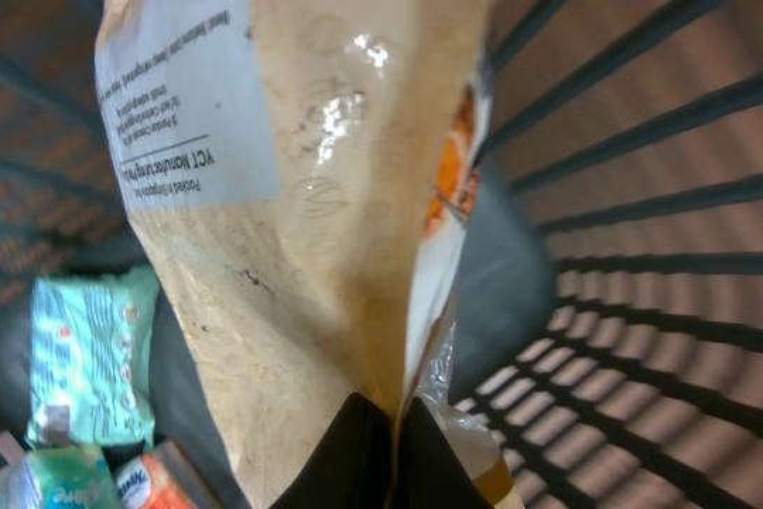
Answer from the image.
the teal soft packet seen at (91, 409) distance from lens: 28.9 centimetres
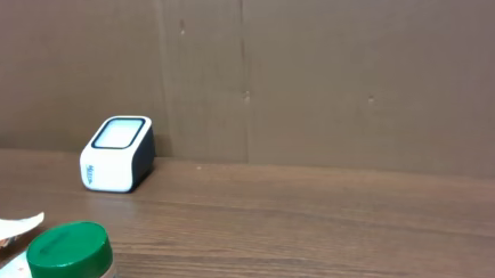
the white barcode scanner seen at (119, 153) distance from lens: 55.8 centimetres
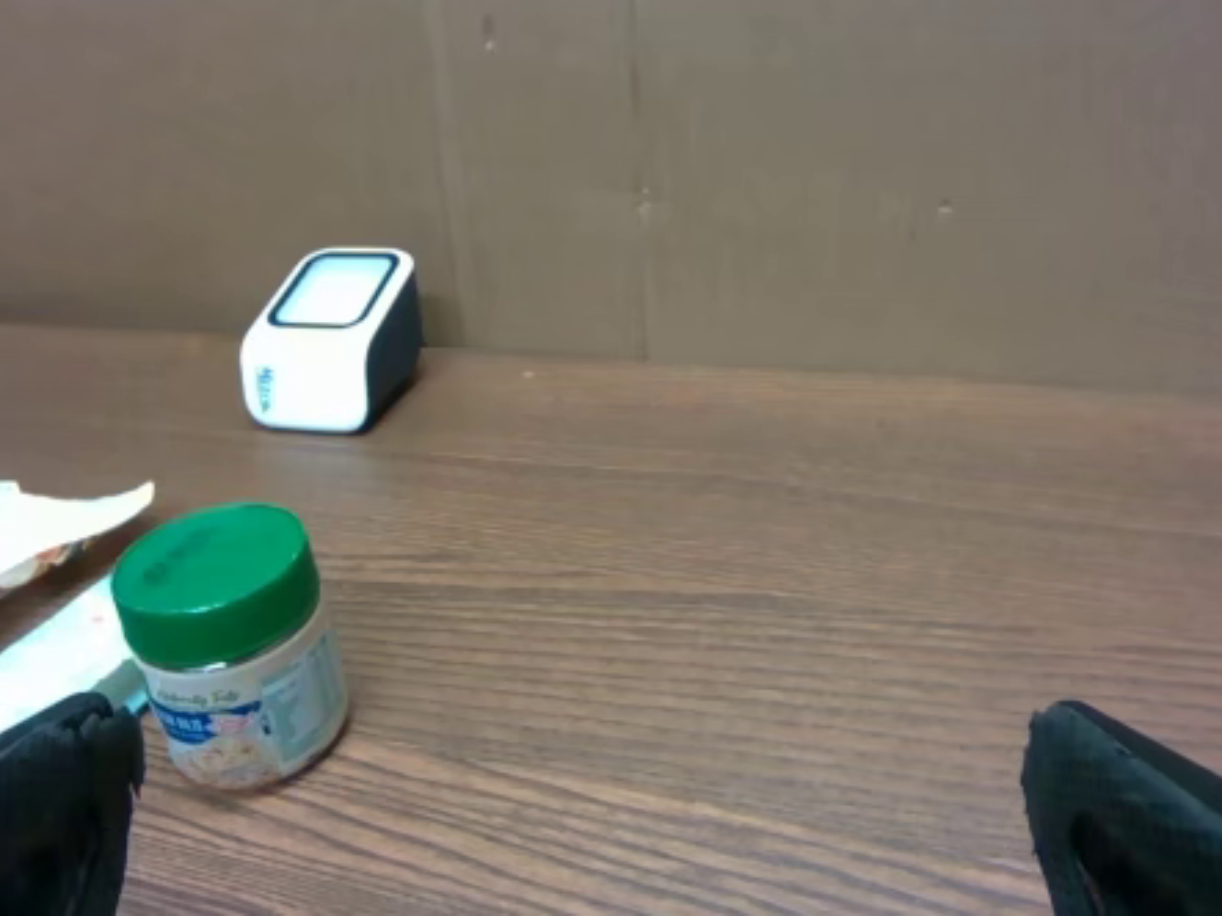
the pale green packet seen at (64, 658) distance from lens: 35.6 centimetres
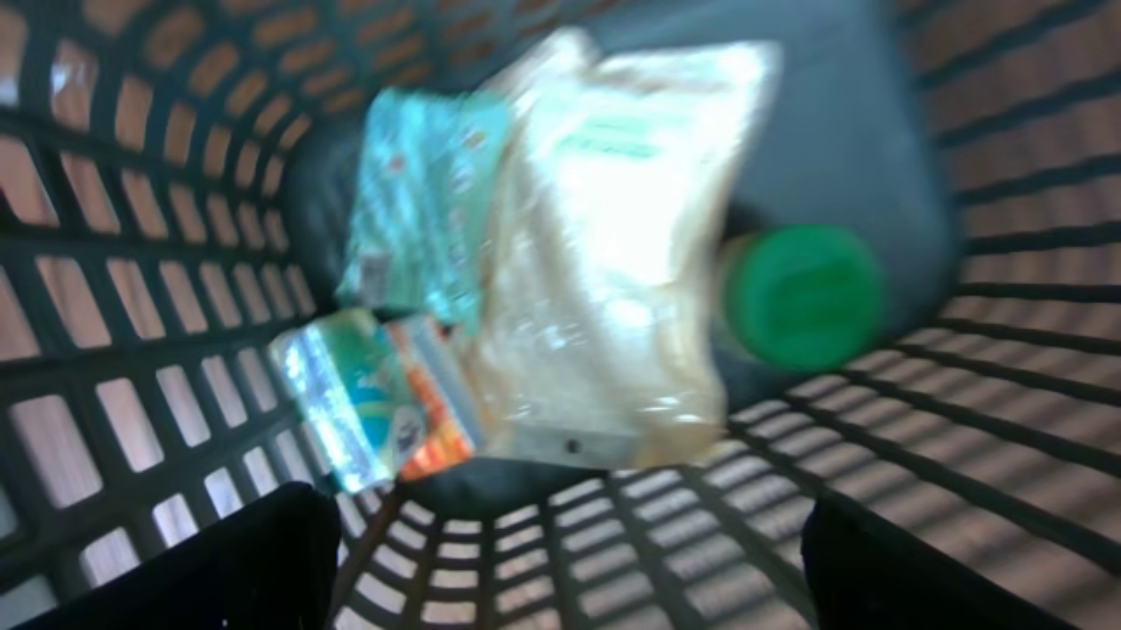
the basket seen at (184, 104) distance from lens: 19.7 centimetres
